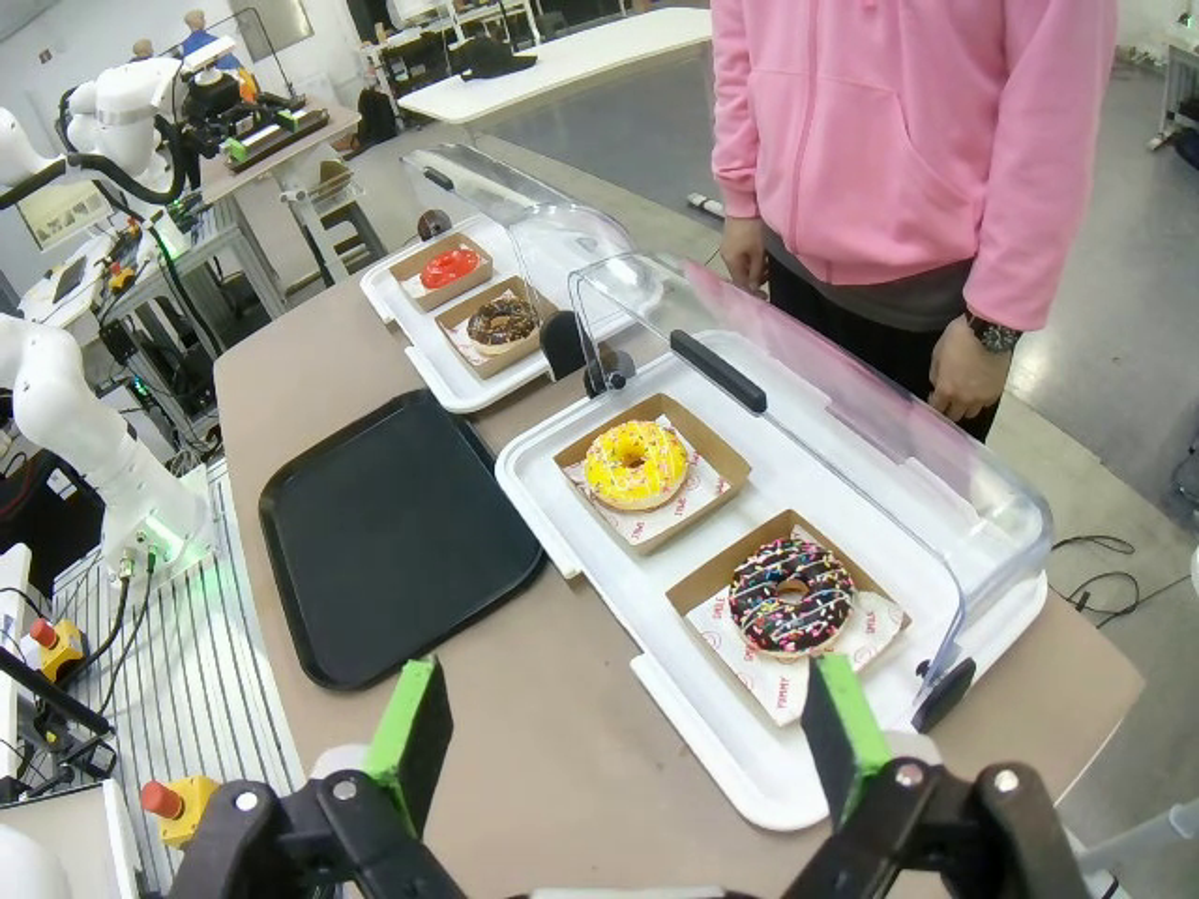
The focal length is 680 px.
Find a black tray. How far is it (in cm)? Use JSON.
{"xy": [398, 542], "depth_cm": 65.7}
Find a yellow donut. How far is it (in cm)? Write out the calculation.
Position in the image: (634, 469)
Edge pixels: (585, 466), (686, 466)
Apparent span = 686 - 585 = 101 px
Real span ≈ 9.2 cm
Depth = focal length × real span / apparent span = 680 × 9.2 / 101 = 61.9 cm
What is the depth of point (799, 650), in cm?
45.9
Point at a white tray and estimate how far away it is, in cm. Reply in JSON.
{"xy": [759, 763], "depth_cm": 43.1}
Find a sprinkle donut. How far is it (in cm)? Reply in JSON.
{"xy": [793, 589], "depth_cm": 47.7}
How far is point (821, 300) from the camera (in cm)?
78.5
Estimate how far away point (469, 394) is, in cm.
77.2
